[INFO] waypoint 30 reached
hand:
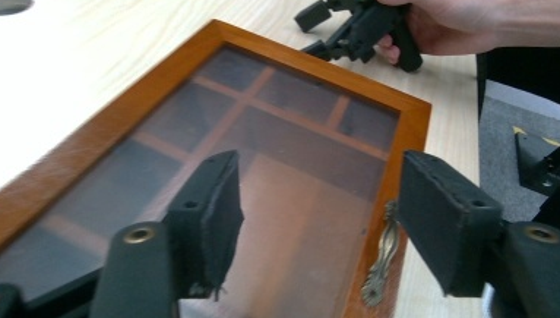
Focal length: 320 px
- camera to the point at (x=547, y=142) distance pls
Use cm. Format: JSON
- {"answer_cm": 141.4}
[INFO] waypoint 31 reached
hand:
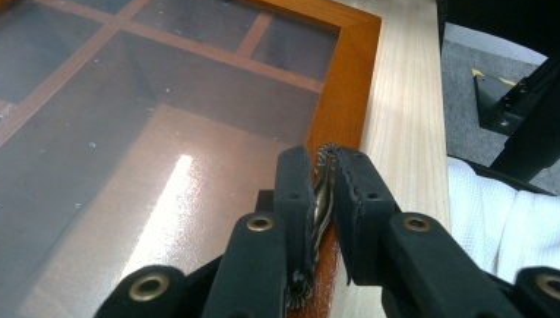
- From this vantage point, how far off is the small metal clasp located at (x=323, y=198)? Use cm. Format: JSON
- {"answer_cm": 10.3}
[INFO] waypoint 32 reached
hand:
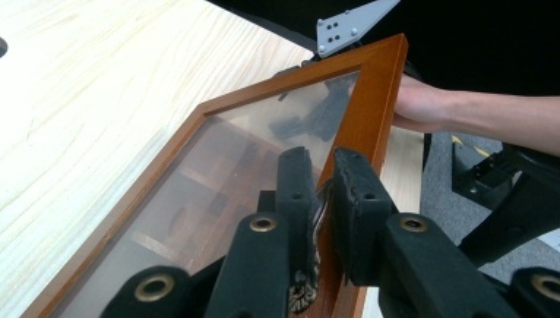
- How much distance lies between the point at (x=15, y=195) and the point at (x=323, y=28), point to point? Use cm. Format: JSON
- {"answer_cm": 31.7}
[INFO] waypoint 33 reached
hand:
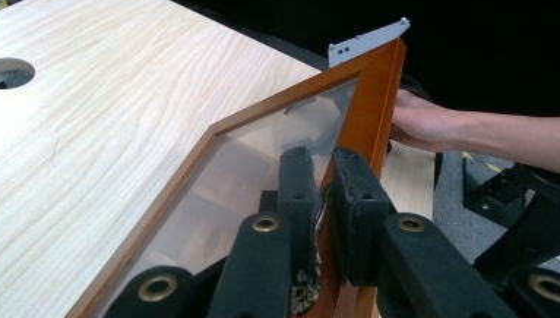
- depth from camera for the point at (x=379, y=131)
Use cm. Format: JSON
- {"answer_cm": 13.7}
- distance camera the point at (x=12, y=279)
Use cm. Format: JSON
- {"answer_cm": 25.3}
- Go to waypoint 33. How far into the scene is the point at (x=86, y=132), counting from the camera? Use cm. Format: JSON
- {"answer_cm": 34.2}
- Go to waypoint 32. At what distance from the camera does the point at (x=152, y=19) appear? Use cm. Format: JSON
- {"answer_cm": 43.9}
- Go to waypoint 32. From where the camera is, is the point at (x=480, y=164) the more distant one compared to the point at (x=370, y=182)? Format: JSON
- {"answer": true}
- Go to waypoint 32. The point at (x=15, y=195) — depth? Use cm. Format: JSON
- {"answer_cm": 27.4}
